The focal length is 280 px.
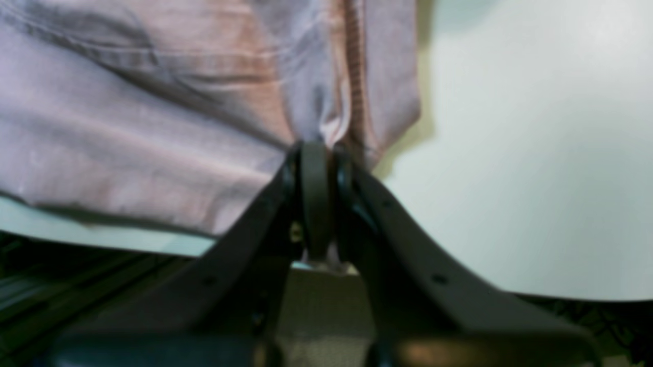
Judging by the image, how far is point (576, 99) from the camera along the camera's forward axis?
0.373 feet

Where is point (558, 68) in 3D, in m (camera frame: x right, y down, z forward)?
(0.094, -0.047, 0.112)

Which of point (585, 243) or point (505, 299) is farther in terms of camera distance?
point (585, 243)

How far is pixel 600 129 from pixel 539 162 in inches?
1.14

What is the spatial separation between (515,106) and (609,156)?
0.155 feet

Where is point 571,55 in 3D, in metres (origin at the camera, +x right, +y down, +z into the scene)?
(0.099, -0.052, 0.112)

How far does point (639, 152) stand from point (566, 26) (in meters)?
0.062

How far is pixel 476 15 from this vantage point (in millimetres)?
111

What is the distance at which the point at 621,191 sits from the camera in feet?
0.388

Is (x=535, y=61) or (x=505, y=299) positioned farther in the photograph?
(x=535, y=61)

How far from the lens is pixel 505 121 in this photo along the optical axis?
0.375 feet

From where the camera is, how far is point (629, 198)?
0.118 meters

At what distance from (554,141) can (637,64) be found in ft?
0.153

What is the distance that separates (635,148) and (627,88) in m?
0.025

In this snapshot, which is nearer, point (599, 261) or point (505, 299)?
point (505, 299)

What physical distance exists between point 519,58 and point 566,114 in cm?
3.0

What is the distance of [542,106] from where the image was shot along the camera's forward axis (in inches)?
4.47

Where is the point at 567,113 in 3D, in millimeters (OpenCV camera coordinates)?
(99, -29, 114)

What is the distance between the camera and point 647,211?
0.119 metres

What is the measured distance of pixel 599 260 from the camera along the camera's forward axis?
12.1 centimetres

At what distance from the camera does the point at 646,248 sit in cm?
12.1
